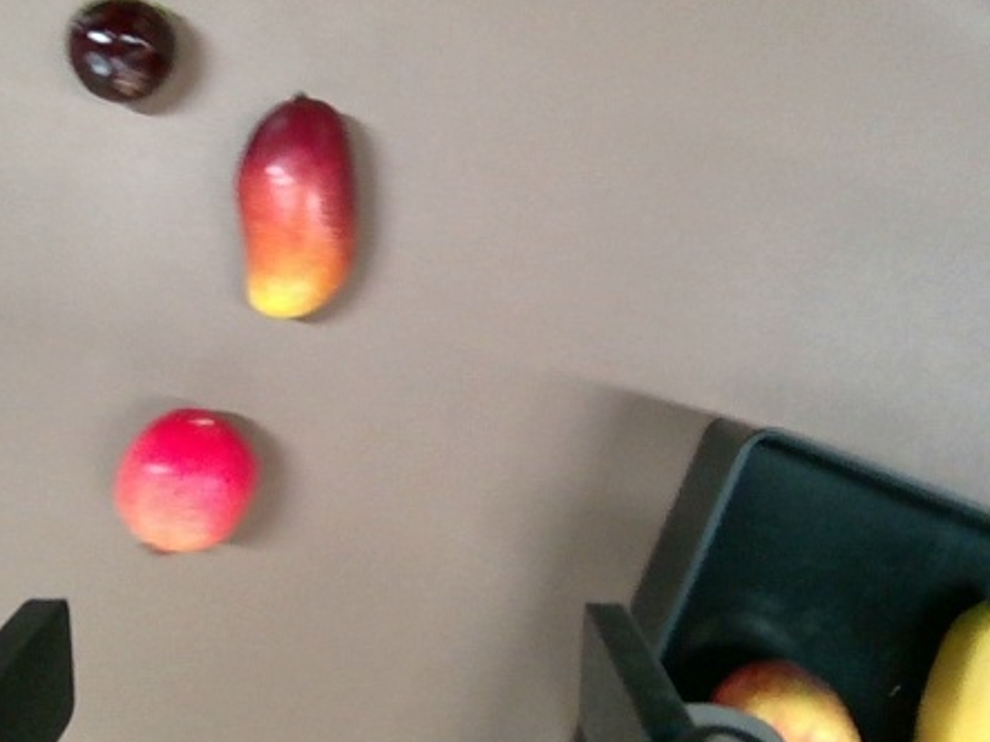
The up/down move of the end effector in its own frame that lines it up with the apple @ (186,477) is 0.05 m down.
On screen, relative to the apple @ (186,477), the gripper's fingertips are lower.
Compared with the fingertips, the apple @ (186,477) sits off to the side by 0.09 m to the left.
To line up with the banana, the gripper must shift right.
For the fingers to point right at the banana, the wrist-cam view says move down.
